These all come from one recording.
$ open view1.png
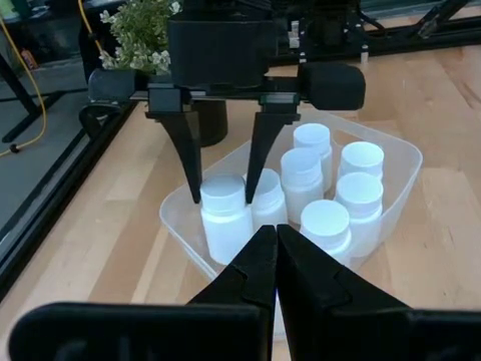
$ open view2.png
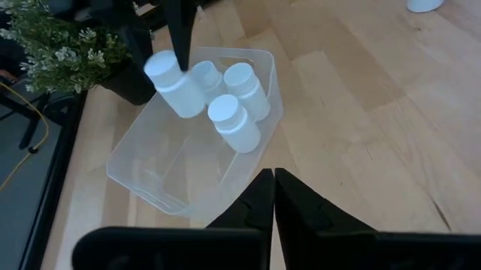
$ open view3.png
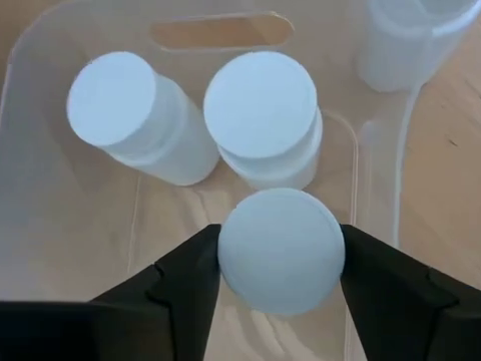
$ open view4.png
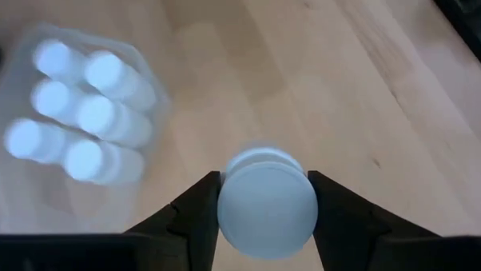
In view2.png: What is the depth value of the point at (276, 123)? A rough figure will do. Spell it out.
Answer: Twelve inches
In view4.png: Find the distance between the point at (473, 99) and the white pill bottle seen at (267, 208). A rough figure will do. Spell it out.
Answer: Eleven inches
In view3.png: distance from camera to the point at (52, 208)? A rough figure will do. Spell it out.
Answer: Eight inches
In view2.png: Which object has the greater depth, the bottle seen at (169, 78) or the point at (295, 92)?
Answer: The point at (295, 92)
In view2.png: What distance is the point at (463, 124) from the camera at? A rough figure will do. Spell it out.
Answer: Nine inches
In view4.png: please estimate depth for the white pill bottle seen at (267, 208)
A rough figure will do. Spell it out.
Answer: Three inches
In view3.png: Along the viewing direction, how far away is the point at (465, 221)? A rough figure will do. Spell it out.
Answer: Six inches
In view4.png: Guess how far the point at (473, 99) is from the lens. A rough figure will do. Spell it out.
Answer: Ten inches
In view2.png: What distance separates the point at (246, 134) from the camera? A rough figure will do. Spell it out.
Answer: Eleven inches
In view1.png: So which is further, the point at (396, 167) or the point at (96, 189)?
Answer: The point at (96, 189)
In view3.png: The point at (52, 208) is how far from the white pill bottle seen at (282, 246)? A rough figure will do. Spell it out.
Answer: Six inches
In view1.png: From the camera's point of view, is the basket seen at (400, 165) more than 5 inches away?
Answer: Yes
